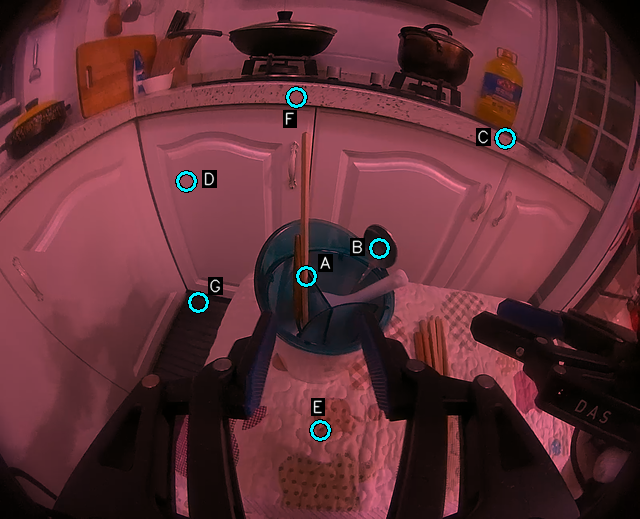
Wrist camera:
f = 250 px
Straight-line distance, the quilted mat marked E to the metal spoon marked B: 7.7 inches.
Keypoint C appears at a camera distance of 13.6 inches.
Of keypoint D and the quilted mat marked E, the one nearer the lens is the quilted mat marked E.
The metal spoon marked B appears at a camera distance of 8.3 inches.
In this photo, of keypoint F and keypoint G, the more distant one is keypoint G.
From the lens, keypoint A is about 9.3 inches away.
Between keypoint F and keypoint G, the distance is 31.4 inches.
